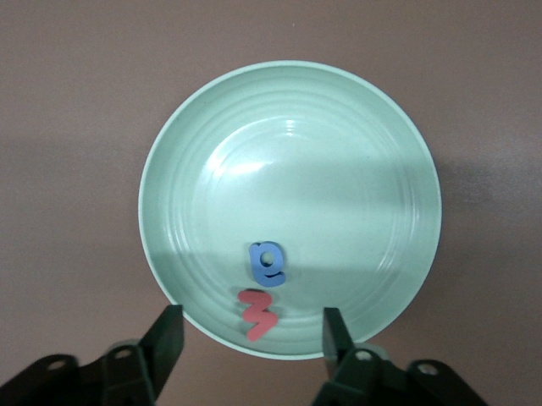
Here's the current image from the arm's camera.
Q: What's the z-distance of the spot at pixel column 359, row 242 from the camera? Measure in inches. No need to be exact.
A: 9
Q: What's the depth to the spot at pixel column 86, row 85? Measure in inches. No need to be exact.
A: 10
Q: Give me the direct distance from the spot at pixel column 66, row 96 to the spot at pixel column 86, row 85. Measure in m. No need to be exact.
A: 0.02
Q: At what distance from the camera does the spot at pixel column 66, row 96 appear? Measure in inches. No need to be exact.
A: 10
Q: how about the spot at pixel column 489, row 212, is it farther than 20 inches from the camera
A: Nope.
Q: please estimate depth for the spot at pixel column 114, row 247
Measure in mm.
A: 257
